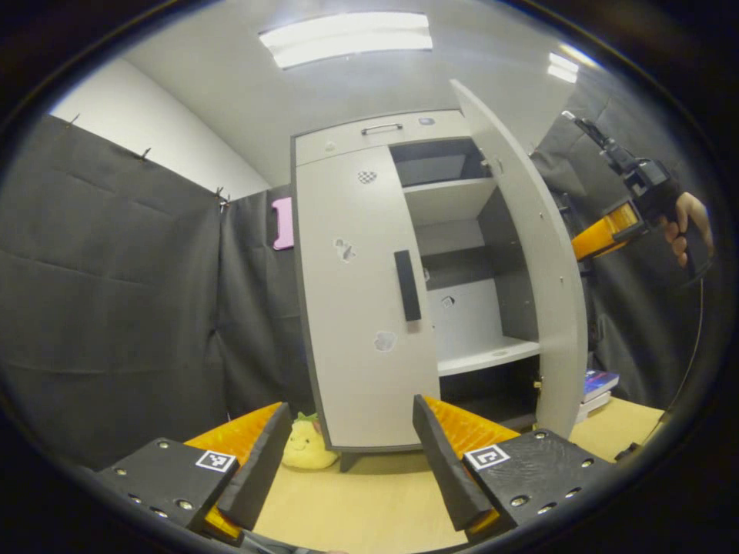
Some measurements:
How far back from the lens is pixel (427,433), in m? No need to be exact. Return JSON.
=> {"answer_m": 0.10}
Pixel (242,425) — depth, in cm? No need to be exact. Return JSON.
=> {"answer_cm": 9}
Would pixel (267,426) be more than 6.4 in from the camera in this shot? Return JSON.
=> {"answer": false}
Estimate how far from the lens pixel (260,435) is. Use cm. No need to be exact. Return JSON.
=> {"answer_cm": 8}
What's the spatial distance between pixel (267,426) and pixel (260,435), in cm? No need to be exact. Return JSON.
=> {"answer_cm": 1}
